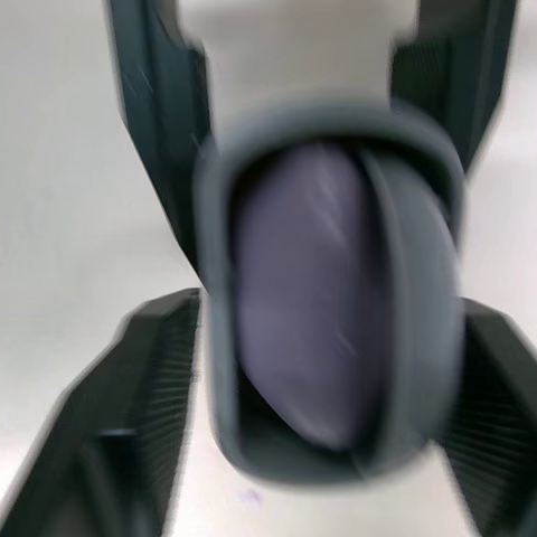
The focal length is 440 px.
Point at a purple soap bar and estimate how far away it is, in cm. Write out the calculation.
Pixel: (310, 280)
Endpoints: (305, 146), (317, 445)
Size in the image = √((317 - 305)² + (445 - 146)²) = 299 px
Physical size ≈ 4.5 cm
Depth = focal length · physical size / size in the image = 440 · 4.5 / 299 = 6.6 cm
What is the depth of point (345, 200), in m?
0.060
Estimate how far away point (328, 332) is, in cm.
6.0
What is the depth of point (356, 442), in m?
0.065
